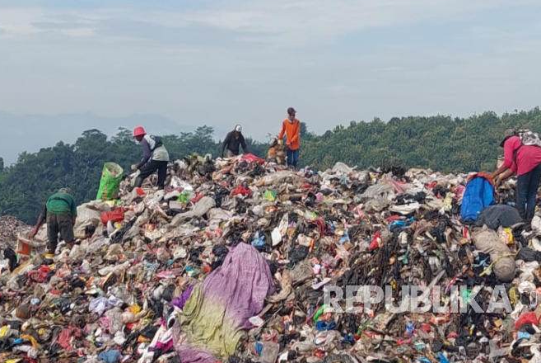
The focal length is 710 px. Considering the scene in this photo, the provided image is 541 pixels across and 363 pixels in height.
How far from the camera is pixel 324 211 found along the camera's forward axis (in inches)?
372

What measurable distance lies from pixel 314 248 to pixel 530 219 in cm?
257

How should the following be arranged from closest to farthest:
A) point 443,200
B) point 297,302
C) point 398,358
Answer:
point 398,358
point 297,302
point 443,200

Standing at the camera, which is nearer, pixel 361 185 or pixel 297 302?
pixel 297 302

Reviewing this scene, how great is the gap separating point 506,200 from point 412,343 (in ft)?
11.8

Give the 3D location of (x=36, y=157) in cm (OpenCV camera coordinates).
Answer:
(-1060, -110, 3243)

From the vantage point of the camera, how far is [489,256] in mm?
7469

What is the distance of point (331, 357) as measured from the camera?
575cm

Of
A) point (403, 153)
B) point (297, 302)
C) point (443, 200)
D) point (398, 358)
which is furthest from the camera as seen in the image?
point (403, 153)

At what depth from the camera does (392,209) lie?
30.2ft

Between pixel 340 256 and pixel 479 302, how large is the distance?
5.60 feet

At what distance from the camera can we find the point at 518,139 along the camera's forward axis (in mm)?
8353

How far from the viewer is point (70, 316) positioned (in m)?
8.11

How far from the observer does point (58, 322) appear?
800 cm

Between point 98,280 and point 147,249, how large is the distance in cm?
79

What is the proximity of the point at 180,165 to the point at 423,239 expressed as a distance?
19.5ft

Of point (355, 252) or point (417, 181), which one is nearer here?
point (355, 252)

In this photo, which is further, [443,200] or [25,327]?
[443,200]

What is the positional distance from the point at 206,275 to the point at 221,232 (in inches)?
40.7

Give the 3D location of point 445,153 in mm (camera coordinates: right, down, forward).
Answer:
(7025, -1142, 28635)

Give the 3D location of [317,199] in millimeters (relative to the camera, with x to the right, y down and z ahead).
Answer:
(660, 249, 10015)

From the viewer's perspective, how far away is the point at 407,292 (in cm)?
705

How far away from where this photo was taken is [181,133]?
40.2 metres
